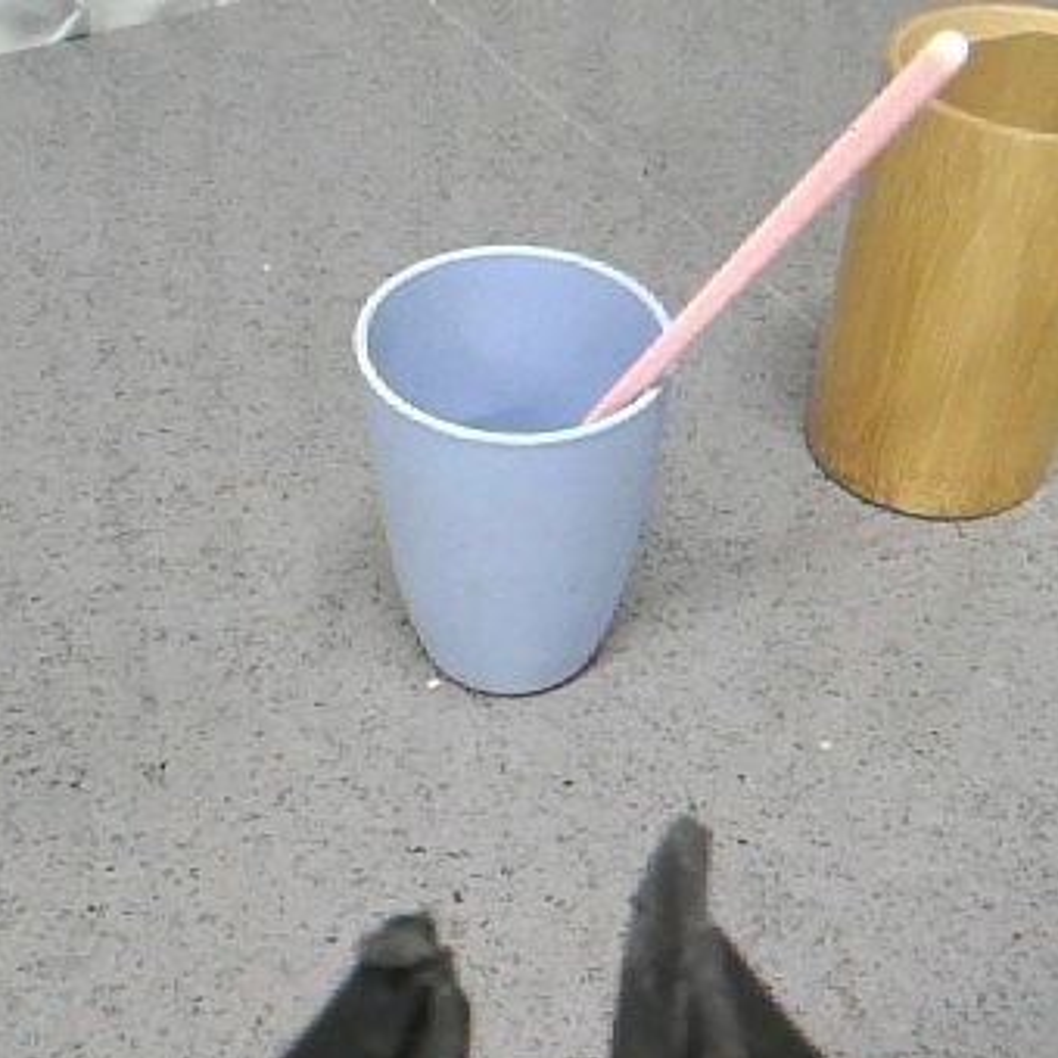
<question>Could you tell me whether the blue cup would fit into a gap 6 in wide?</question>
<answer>Yes.</answer>
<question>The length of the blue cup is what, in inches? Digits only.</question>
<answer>4.7</answer>
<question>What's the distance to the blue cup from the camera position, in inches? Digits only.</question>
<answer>14.3</answer>
